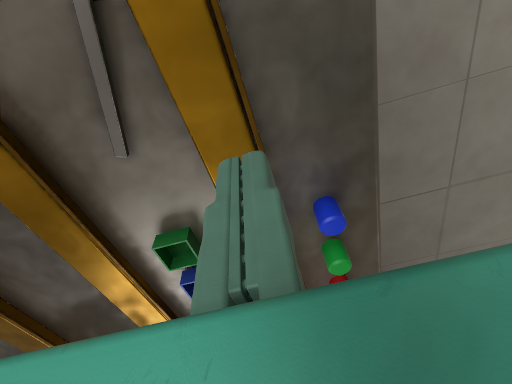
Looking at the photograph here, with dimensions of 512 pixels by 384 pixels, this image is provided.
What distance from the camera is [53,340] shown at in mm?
600

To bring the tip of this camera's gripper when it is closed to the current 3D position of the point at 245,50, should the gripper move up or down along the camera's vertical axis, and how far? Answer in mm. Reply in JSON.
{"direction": "up", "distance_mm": 135}

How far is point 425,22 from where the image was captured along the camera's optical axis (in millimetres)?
1035

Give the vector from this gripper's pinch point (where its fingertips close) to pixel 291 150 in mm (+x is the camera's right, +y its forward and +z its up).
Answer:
(54, 227, 37)

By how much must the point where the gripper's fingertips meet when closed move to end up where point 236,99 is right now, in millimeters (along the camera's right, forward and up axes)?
(-16, 155, 83)

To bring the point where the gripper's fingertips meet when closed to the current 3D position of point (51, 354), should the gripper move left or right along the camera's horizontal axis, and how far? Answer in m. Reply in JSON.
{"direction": "left", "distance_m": 0.035}

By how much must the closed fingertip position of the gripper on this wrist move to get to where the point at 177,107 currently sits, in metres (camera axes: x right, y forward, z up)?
(-0.082, 0.157, 0.075)

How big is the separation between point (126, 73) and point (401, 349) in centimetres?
34.9

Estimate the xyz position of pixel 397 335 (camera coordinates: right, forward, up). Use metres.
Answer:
(0.020, 0.038, -0.020)

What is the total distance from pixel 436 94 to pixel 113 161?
1356 millimetres

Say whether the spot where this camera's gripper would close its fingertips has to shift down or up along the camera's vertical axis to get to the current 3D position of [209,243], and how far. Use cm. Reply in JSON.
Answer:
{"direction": "down", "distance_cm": 3.5}

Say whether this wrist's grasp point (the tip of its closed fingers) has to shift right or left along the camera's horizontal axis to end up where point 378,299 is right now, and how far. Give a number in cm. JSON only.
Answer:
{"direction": "right", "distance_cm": 2.5}

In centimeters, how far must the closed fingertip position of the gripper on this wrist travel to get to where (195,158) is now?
24.0

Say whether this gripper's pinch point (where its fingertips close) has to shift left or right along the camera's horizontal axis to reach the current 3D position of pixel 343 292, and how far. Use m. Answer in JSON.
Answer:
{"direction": "right", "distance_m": 0.020}

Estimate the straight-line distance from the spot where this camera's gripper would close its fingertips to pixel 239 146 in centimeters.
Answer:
19.2

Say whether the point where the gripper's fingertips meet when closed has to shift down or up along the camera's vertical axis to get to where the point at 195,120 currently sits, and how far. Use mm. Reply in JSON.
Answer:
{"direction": "up", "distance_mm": 62}

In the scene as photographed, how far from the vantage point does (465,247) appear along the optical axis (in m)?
1.84

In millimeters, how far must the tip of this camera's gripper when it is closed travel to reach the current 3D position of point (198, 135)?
193

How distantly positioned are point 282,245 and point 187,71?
260mm

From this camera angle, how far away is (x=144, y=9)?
24.7 centimetres
